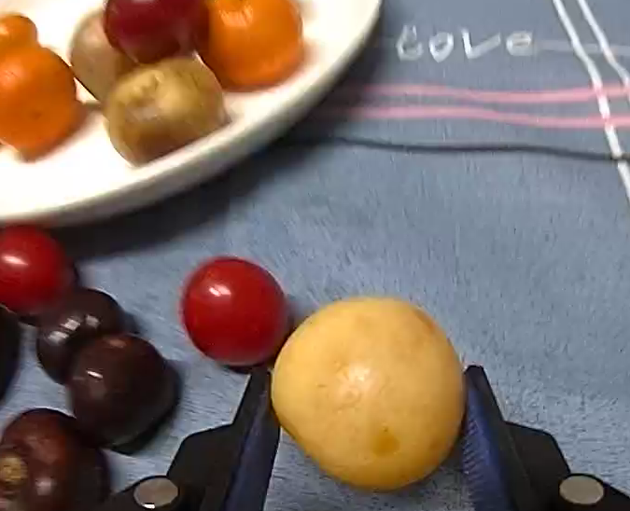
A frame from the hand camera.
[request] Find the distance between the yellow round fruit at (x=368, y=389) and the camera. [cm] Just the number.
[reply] 10
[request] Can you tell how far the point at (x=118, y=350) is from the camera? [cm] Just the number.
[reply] 15
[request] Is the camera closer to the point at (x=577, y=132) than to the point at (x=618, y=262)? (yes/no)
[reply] No.
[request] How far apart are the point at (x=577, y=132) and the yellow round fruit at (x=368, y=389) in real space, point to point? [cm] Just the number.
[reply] 15
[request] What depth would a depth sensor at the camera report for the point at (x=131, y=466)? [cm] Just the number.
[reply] 15
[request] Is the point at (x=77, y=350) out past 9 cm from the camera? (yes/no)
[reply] Yes.
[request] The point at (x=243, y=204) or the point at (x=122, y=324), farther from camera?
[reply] point at (x=243, y=204)
